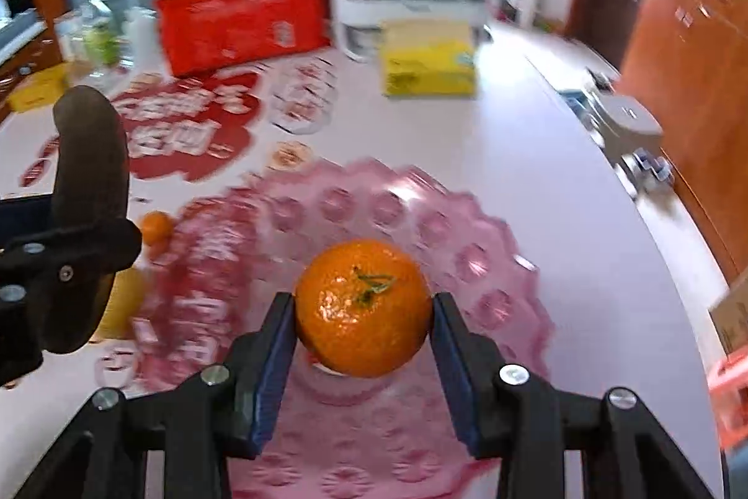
Query: How far is the pink plastic fruit tray from me, looking through this camera?
Result: Around 200 mm.
Query: camera to the mandarin near (x=363, y=298) distance pls
Result: Around 103 mm.
Query: How far apart, point to point, are the mandarin near (x=363, y=298) and the pink plastic fruit tray near (x=360, y=452)?
Result: Around 161 mm.
Query: Give your best guess for how wide the mandarin near (x=363, y=298) is.
Result: Around 41 mm.
